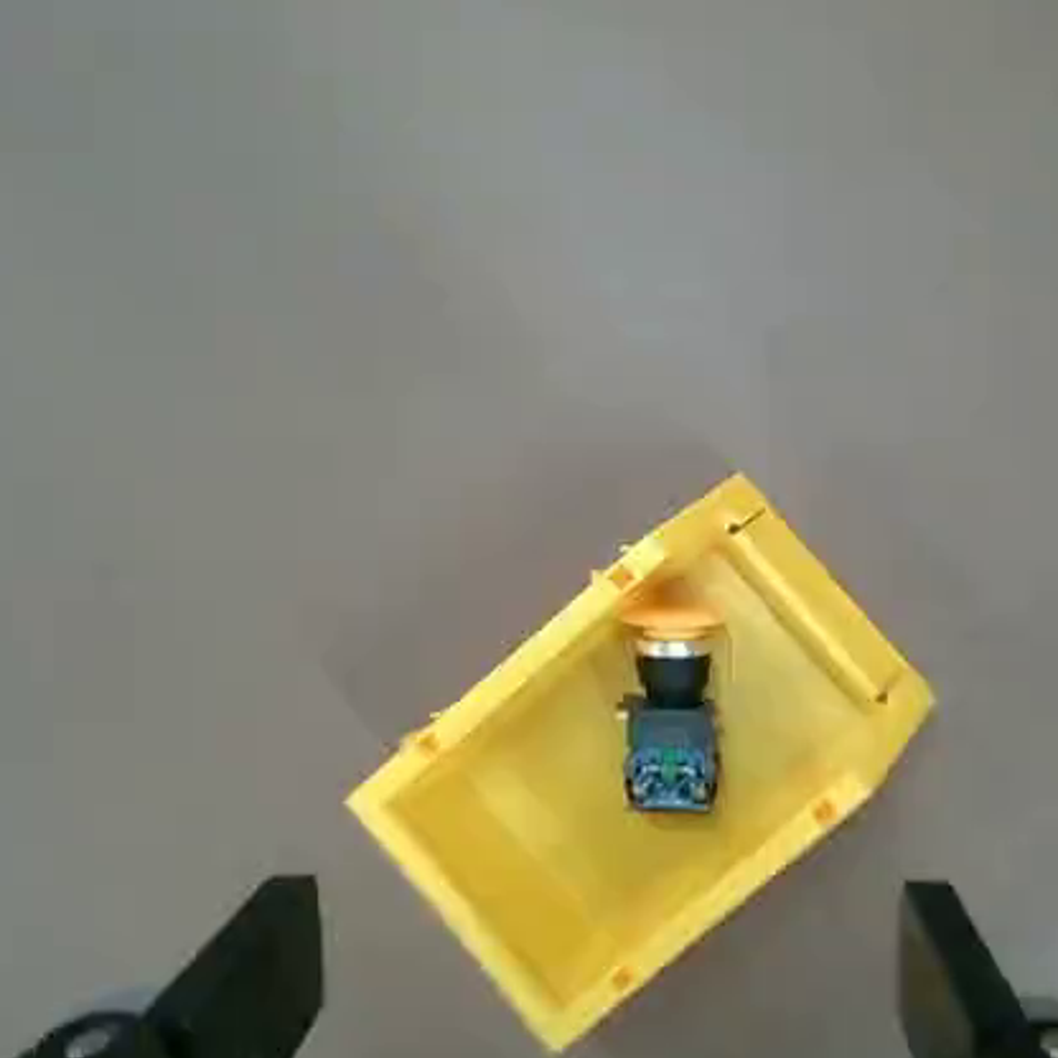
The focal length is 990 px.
I'm wondering whether the yellow bin is less wide than 60 mm. True or false? False
Can you estimate how long the yellow bin is? Best guess, 184 mm.
